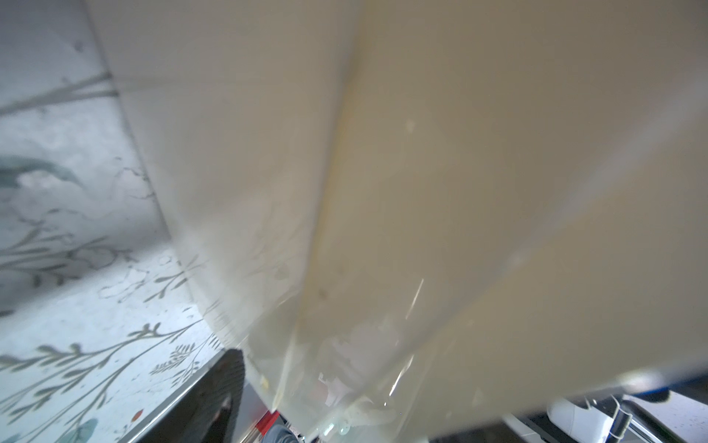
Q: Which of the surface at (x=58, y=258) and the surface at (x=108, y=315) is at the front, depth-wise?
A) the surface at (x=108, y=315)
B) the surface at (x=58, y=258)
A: B
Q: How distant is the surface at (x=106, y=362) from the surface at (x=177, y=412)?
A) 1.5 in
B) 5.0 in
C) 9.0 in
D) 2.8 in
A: D
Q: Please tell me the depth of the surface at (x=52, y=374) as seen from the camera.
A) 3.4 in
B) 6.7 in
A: A
